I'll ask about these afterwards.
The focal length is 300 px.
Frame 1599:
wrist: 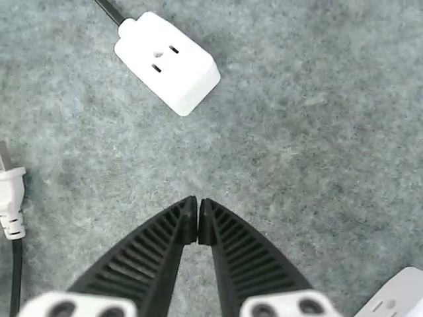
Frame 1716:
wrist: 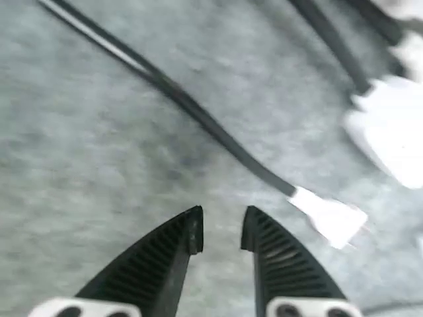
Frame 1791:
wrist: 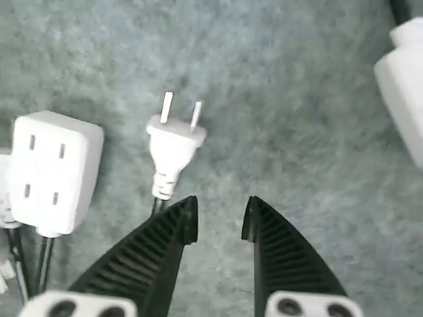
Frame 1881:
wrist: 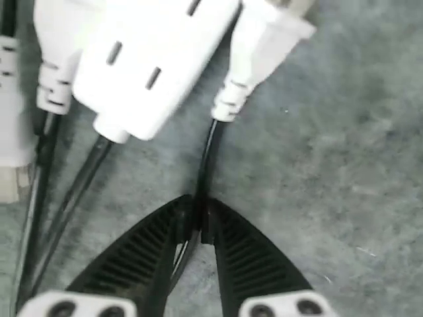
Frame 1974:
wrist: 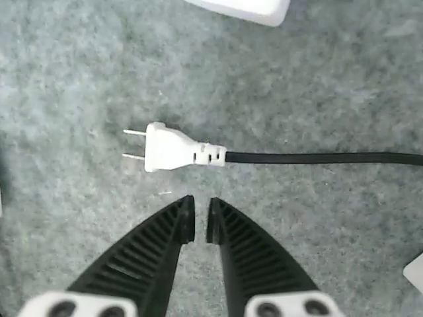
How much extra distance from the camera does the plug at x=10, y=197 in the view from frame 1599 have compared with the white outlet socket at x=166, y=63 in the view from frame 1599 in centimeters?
Around 2.7 centimeters deeper.

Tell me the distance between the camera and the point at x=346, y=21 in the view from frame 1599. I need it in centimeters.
About 16.9 centimeters.

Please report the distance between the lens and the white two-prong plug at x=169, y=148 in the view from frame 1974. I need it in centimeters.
Maybe 14.7 centimeters.

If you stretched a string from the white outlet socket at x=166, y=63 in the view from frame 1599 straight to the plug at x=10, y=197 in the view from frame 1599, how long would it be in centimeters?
The distance is about 11.9 centimeters.

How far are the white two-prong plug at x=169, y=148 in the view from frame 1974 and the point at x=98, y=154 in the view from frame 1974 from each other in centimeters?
I'd say 4.4 centimeters.

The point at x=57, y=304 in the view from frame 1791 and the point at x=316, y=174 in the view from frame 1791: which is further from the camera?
The point at x=316, y=174 in the view from frame 1791, it's more distant.

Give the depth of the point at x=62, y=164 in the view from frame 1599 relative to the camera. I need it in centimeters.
17.3 centimeters.

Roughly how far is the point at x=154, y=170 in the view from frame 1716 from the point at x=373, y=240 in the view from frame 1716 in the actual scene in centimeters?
About 22.2 centimeters, straight-line.

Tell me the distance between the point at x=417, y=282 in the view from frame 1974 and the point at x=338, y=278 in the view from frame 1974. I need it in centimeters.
It comes to 4.1 centimeters.

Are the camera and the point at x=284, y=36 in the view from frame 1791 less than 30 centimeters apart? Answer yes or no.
yes

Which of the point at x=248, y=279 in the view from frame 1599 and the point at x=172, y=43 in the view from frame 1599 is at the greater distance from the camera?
I'd go with the point at x=172, y=43 in the view from frame 1599.

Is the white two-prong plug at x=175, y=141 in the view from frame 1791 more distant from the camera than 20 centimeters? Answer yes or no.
no

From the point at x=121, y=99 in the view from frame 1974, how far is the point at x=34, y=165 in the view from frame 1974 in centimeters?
That's roughly 6.5 centimeters.

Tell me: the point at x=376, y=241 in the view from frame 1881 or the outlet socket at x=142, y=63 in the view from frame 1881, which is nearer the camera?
Should be the outlet socket at x=142, y=63 in the view from frame 1881.

